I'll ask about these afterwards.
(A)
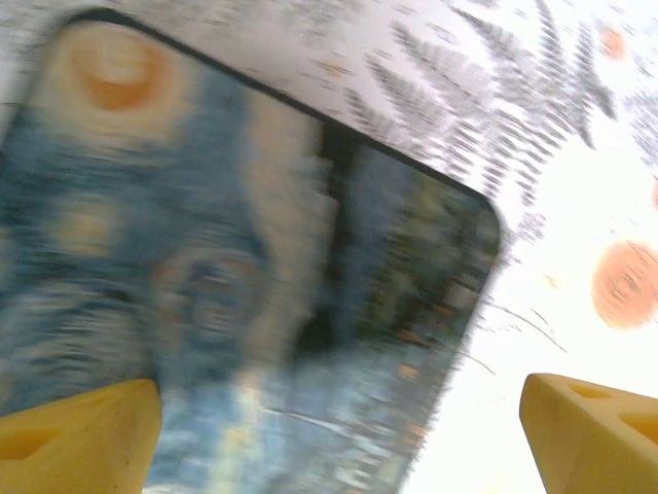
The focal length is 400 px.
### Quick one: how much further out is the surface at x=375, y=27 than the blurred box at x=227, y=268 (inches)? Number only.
3.1

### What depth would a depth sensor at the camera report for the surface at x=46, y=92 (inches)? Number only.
3.6

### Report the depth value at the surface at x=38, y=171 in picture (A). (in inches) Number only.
3.6

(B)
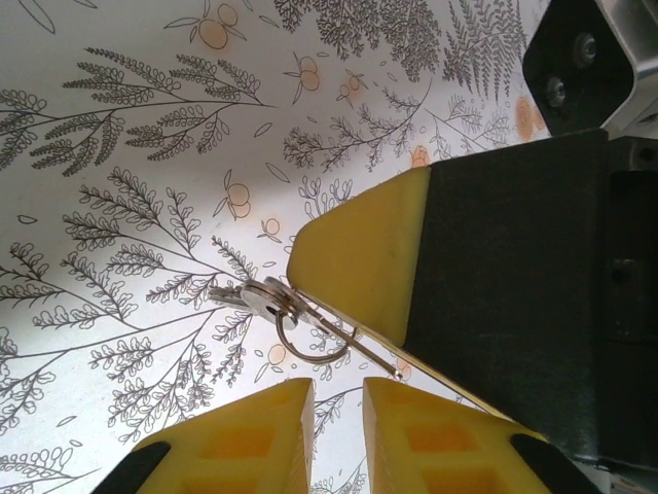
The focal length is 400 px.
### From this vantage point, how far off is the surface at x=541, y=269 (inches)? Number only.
2.7

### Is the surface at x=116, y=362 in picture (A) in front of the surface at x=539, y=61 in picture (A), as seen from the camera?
yes

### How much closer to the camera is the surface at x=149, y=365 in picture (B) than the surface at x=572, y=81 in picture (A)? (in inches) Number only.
2.3

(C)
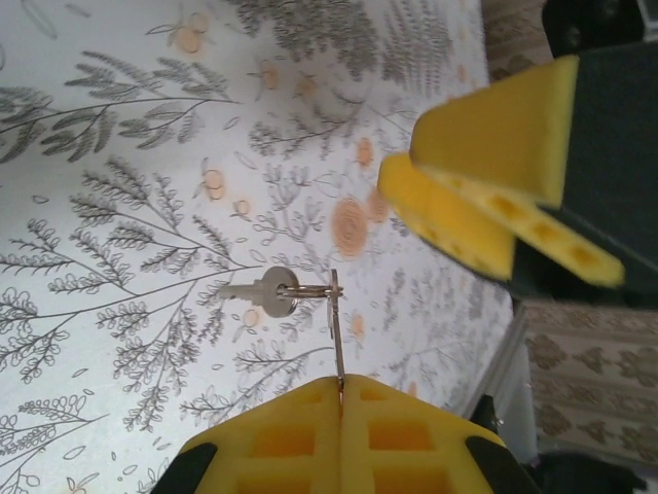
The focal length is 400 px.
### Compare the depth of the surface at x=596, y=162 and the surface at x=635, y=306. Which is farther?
surface at x=635, y=306

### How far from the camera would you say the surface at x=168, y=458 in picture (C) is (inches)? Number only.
6.5

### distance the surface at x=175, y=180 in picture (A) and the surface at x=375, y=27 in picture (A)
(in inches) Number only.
5.1

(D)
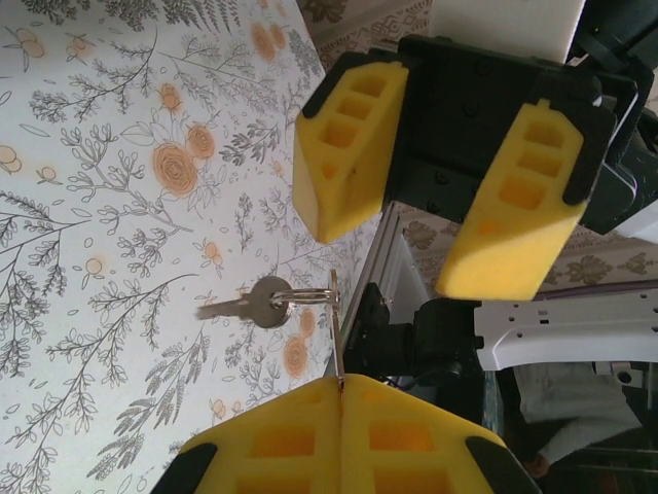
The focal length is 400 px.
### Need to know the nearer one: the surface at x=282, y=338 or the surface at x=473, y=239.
surface at x=473, y=239

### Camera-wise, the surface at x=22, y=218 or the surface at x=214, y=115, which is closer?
surface at x=22, y=218

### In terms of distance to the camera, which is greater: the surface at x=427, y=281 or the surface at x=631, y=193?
surface at x=427, y=281

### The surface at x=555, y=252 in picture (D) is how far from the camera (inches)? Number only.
4.1

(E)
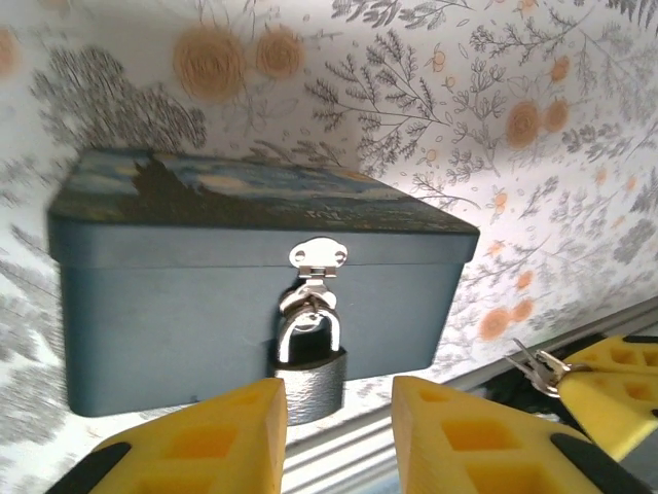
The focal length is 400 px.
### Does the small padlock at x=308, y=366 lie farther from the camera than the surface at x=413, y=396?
yes

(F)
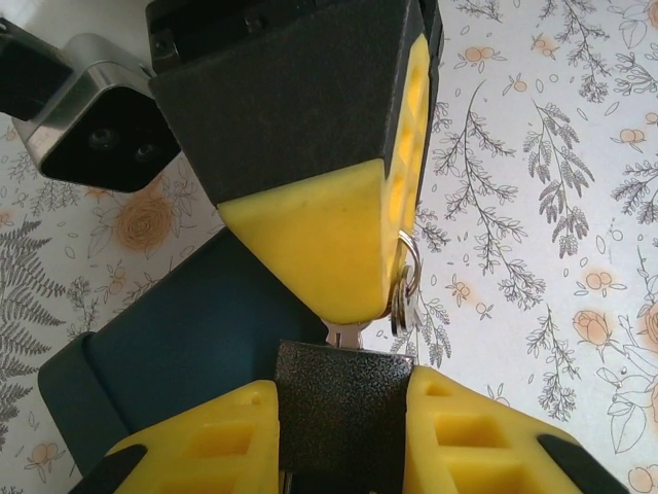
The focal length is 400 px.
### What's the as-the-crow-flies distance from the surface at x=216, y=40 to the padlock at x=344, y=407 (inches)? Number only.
3.3

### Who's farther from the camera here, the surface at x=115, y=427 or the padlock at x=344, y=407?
surface at x=115, y=427

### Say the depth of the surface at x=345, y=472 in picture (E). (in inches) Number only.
15.7

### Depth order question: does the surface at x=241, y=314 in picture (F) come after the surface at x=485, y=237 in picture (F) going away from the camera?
no

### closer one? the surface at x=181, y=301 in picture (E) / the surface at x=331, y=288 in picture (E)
surface at x=181, y=301 in picture (E)

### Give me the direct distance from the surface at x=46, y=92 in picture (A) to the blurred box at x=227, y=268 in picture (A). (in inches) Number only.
2.3

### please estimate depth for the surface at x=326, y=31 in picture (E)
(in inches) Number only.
9.8

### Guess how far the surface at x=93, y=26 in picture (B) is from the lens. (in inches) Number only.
4.8

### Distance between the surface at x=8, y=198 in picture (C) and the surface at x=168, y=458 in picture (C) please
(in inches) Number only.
4.5

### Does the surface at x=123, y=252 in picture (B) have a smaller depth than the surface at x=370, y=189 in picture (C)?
yes

